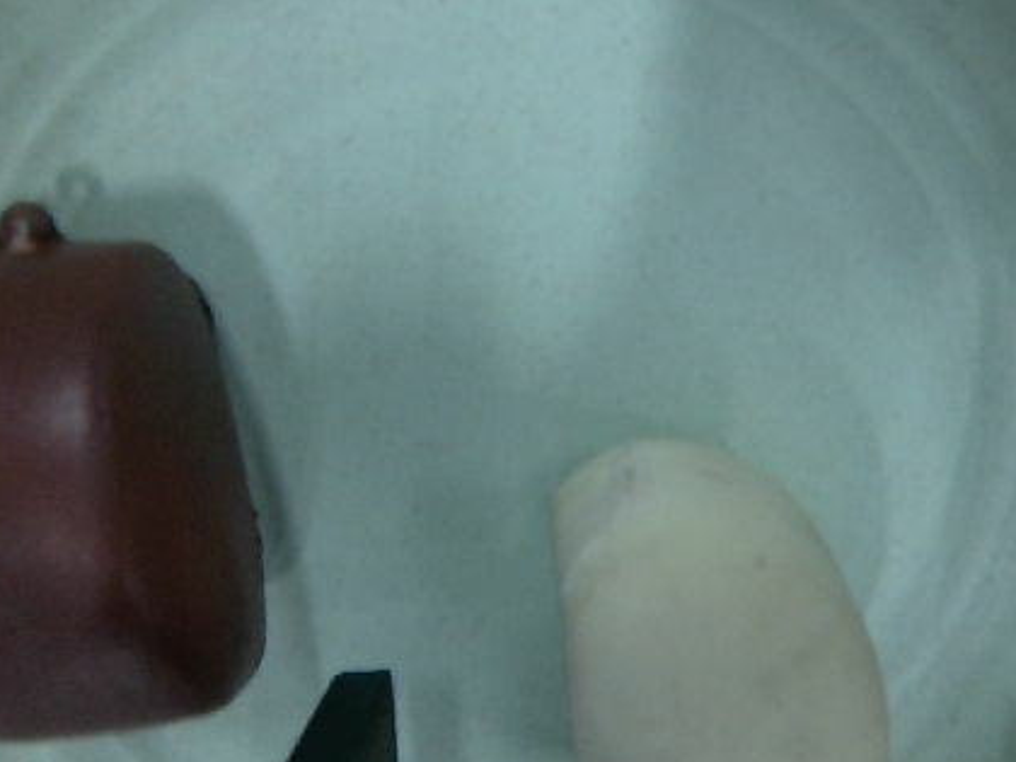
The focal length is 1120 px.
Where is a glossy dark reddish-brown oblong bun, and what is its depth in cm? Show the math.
Location: (64, 543)
Endpoints: (62, 238), (62, 734)
Size in the image = 734 - 238 = 496 px
True size: about 5.9 cm
Distance = focal length * true size / size in the image = 1120 * 5.9 / 496 = 13.3 cm
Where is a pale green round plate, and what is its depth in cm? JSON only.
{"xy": [584, 81], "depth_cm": 15.0}
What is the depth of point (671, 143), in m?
0.154
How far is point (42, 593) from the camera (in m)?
0.123
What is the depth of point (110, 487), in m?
0.122
